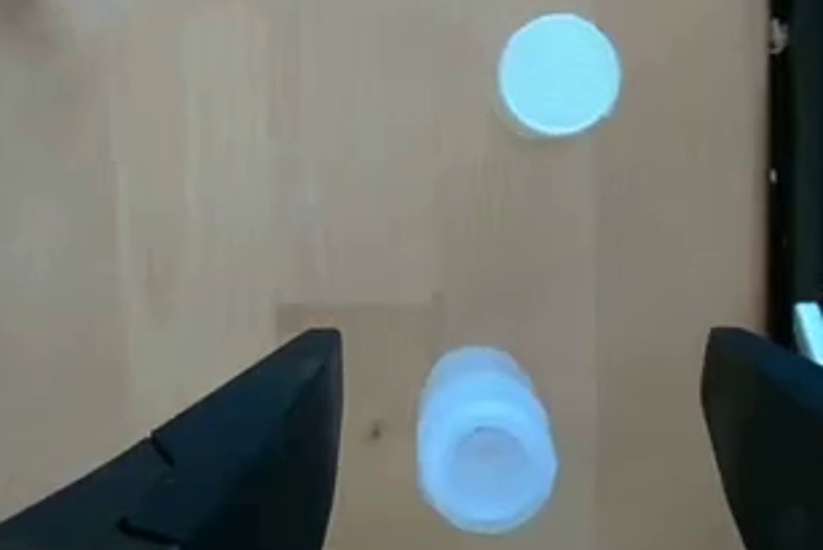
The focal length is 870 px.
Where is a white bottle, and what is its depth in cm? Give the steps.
Pixel: (489, 452)
Endpoints: (419, 440), (550, 440)
Size in the image = 550 − 419 = 131 px
True size ≈ 3.1 cm
Depth = focal length × true size ÷ size in the image = 870 × 3.1 ÷ 131 = 20.6 cm
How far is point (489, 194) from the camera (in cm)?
25.6
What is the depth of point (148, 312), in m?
0.258
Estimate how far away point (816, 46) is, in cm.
25.3
